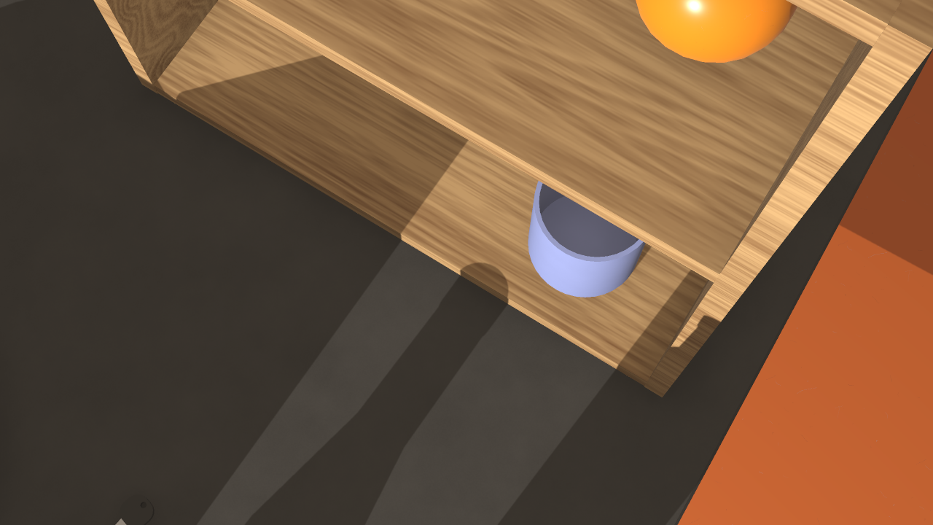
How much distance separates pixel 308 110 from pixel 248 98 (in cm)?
4.3

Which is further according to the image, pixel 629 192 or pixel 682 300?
pixel 682 300

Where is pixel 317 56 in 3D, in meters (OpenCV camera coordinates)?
(-0.105, -0.144, 0.887)

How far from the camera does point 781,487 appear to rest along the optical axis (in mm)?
1716

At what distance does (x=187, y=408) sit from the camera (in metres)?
0.828

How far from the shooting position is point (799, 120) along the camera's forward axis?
1.995 feet

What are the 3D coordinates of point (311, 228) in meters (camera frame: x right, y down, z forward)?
(-0.106, -0.023, 0.865)

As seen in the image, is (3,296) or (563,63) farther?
(3,296)

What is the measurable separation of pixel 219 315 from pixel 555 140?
33.2 centimetres

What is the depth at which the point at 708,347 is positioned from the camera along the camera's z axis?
2.757 ft

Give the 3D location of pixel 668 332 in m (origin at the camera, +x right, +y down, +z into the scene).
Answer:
(0.133, 0.046, 0.829)

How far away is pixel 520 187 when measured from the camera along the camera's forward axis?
85.9 centimetres

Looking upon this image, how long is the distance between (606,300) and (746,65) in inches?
10.00

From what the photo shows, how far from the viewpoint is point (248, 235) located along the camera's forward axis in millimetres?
863

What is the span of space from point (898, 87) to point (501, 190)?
1.625 feet

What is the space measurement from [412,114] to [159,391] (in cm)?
25.2

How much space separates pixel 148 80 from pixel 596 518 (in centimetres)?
42.4

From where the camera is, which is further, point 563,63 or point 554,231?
point 554,231

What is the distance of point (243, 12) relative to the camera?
2.944ft

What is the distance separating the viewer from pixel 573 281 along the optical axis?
0.807m

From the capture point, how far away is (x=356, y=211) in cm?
86.4
